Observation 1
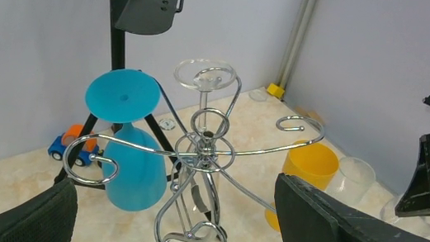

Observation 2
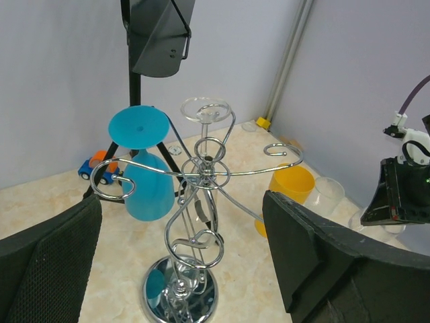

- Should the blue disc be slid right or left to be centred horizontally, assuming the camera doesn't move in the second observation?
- right
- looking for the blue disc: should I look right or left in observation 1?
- left
